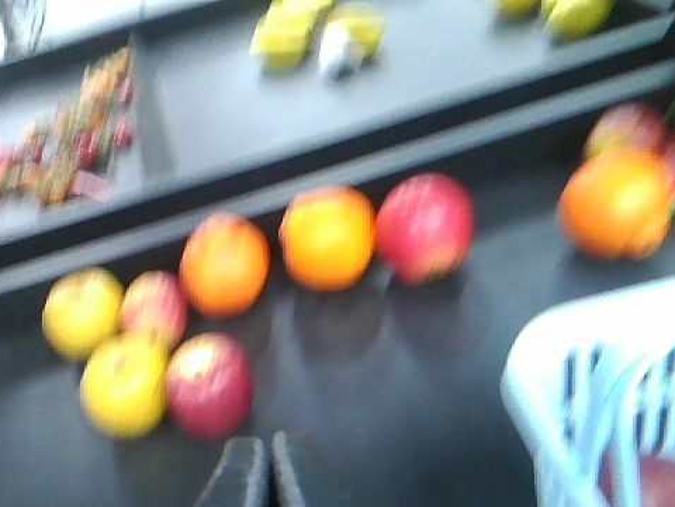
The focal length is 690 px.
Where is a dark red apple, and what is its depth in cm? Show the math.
Pixel: (425, 218)
Edges: (376, 228), (473, 228)
Size in the image = 473 - 376 = 97 px
Real size ≈ 9.3 cm
Distance = focal length × real size / size in the image = 690 × 9.3 / 97 = 66.2 cm
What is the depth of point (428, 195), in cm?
66.8
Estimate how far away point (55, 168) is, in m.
1.043
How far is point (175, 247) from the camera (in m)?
0.767
